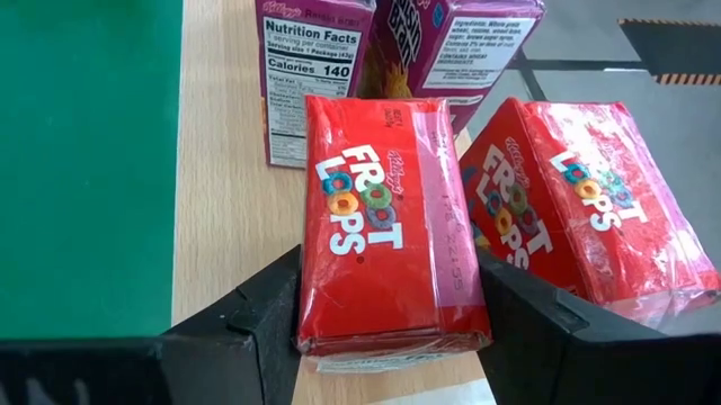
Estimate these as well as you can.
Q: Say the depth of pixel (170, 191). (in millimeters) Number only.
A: 362
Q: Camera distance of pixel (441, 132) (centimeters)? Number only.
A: 10.6
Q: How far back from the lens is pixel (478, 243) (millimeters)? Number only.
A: 143
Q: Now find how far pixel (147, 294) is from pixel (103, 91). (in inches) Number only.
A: 9.3
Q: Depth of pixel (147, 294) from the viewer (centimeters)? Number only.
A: 31.8
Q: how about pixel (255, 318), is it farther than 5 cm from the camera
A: yes
